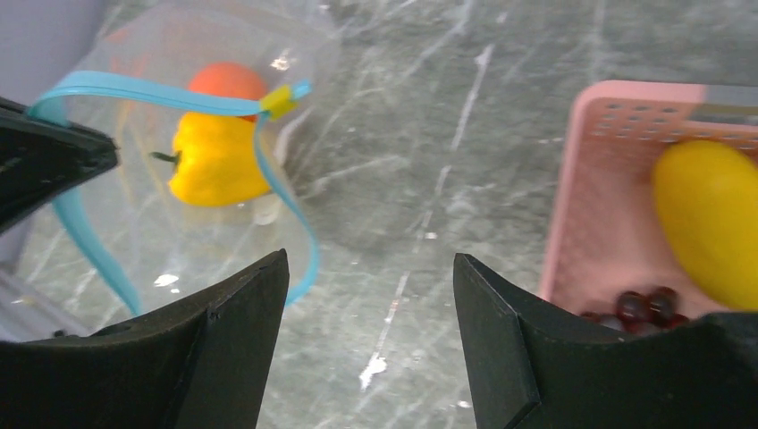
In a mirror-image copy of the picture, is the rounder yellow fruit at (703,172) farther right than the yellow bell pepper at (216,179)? No
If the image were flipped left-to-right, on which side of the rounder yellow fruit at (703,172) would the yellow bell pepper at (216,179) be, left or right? Right
